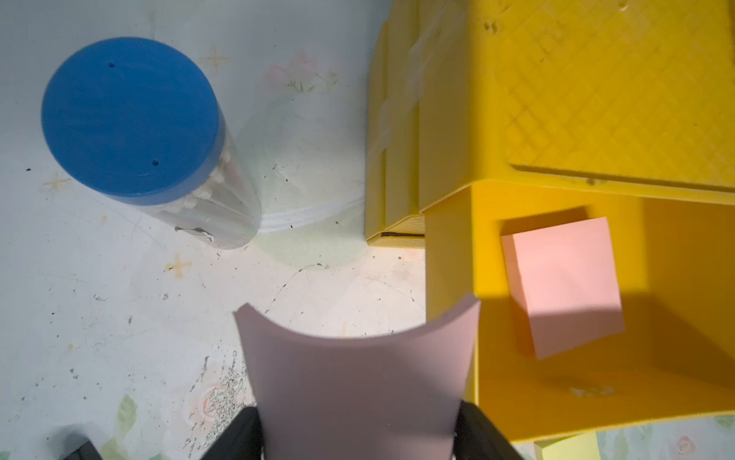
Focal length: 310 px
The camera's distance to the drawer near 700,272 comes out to 21 cm.
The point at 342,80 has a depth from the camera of 38 cm.
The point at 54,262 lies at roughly 28 cm from the camera.
